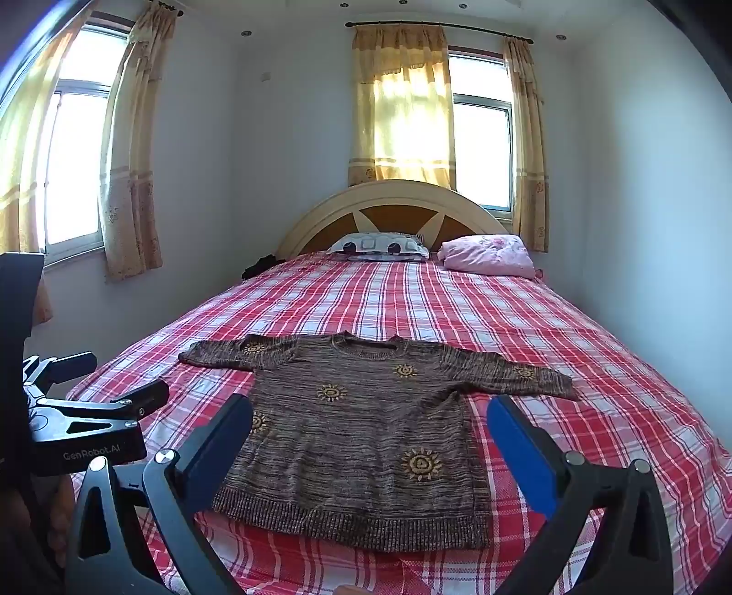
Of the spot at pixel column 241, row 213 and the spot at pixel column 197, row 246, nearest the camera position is the spot at pixel column 197, row 246.
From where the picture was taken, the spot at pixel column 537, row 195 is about 174 centimeters away.
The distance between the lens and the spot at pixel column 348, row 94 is 177 centimeters.
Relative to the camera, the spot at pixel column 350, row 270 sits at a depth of 152 centimeters.
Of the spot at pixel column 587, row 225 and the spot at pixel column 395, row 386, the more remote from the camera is the spot at pixel column 587, row 225.
